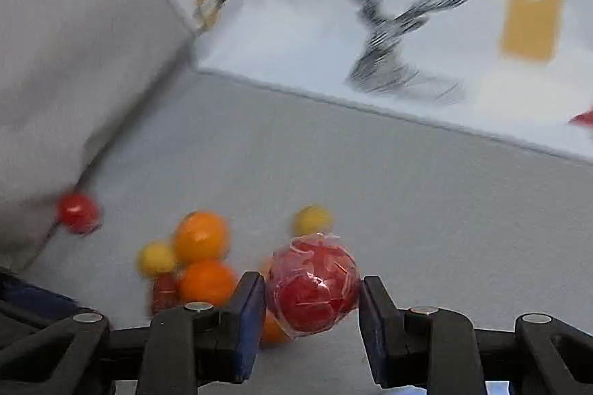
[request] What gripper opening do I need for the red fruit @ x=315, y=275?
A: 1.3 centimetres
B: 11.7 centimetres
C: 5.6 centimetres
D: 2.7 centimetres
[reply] D: 2.7 centimetres
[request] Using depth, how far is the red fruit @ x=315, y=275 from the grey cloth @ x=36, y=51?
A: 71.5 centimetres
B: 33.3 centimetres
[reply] B: 33.3 centimetres
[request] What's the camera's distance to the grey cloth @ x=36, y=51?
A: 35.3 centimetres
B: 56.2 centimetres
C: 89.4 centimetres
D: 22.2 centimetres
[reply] A: 35.3 centimetres
